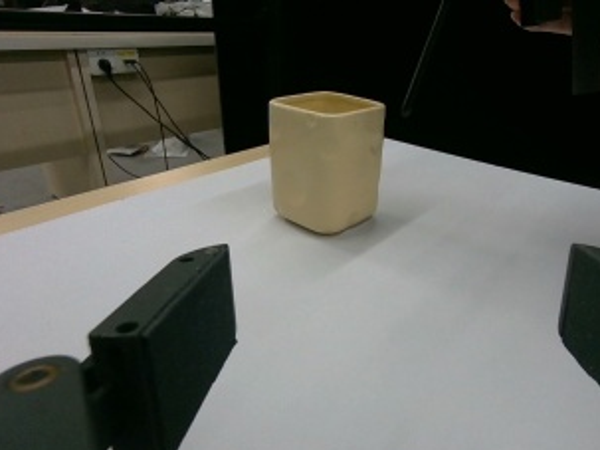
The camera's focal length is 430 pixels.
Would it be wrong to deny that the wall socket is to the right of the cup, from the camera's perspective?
no

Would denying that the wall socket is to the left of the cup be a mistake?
yes

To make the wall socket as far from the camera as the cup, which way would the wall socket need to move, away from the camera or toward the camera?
toward the camera

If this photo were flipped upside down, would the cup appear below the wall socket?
no

